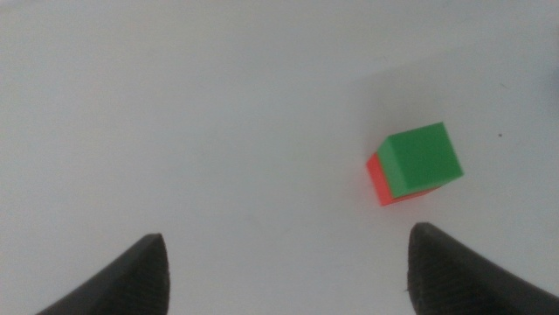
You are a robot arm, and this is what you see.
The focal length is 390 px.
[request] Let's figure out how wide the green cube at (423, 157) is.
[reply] 6.1 cm
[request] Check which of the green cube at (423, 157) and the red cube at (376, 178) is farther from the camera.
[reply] the red cube
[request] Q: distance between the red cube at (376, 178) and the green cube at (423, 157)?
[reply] 8.8 cm
